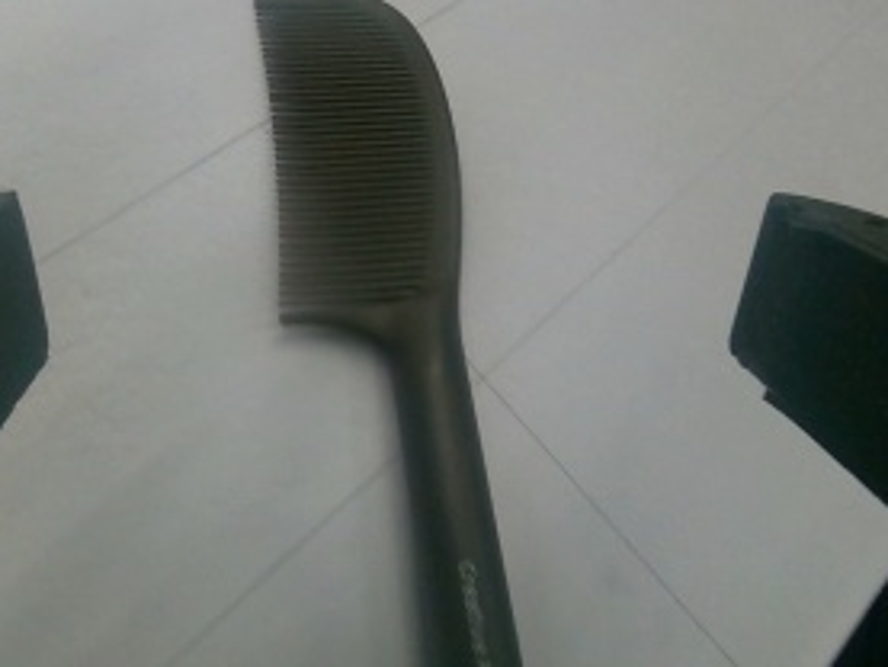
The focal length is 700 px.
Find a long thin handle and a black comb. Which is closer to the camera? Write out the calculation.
Long thin handle: at (463, 594), depth ~ 15.1 cm
Black comb: at (370, 181), depth ~ 19.5 cm
Depths: 15.1 < 19.5
Closer to the camera: long thin handle
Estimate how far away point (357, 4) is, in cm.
21.6
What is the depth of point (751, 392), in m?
0.192
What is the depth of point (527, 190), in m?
0.203
